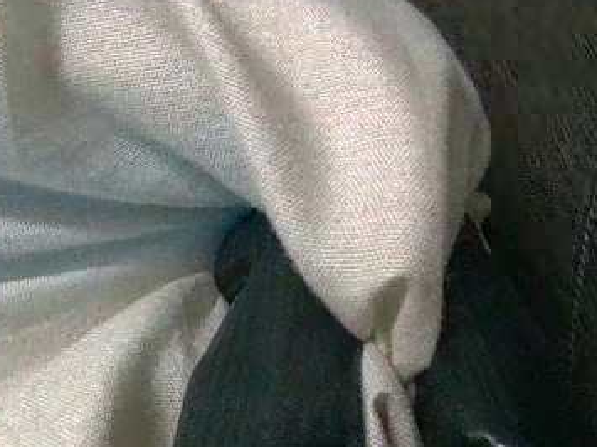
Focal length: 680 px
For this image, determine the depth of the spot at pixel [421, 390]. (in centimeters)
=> 6.3 centimeters
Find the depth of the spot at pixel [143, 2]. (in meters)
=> 0.070 meters
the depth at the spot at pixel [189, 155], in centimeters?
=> 7.5 centimeters
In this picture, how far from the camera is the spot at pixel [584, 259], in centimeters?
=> 15.1 centimeters
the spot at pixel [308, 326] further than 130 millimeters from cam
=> no
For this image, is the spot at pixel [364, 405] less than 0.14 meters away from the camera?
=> yes
